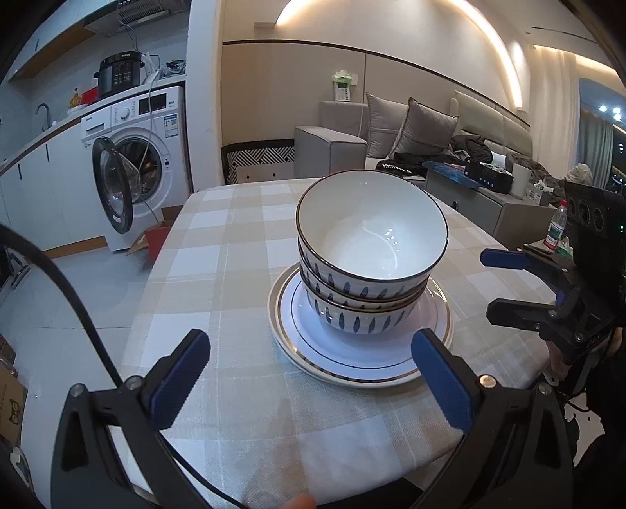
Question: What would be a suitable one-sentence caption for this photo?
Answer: A stack of bowls sits on plates on a cloth-covered table, with a kitchen area and a living room behind.

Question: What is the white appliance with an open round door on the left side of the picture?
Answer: A front-loading washing machine

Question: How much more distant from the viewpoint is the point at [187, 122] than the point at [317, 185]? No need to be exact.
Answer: Approximately 71 centimetres.

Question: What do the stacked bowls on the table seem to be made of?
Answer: They seem to be made of glazed ceramic.

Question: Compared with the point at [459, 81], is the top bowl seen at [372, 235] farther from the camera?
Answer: No.

